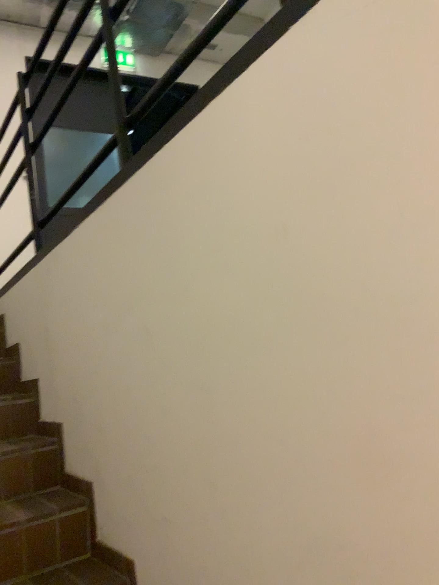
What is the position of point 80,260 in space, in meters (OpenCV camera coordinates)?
(-0.50, -0.09, 1.76)

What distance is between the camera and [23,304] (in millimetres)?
2434

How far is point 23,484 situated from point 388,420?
5.14 feet

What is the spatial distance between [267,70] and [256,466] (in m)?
0.75

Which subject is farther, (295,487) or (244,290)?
(244,290)

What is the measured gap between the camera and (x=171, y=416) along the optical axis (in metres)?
1.22

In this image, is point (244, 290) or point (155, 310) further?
point (155, 310)

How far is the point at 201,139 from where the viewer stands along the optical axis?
43.0 inches

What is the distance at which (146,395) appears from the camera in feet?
4.42

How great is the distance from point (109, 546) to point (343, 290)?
1.28 m

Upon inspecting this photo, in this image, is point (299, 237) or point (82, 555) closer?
point (299, 237)

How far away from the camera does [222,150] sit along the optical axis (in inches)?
40.5

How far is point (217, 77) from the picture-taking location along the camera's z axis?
3.39 feet

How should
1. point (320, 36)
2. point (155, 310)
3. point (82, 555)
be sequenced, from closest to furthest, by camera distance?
point (320, 36)
point (155, 310)
point (82, 555)

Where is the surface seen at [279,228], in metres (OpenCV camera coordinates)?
(0.11, -0.10, 0.88)

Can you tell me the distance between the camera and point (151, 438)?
4.34 ft

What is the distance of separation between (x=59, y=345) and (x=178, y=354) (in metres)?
0.96

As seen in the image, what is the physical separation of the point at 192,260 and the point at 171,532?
0.70 m

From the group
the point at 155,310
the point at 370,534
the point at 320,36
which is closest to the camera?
the point at 370,534

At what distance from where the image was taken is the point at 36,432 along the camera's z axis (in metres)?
2.04

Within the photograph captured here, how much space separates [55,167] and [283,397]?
415 cm

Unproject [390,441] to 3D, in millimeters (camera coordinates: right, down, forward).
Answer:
(249, 223, 704)

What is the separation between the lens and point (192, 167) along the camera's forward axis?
1.13 meters
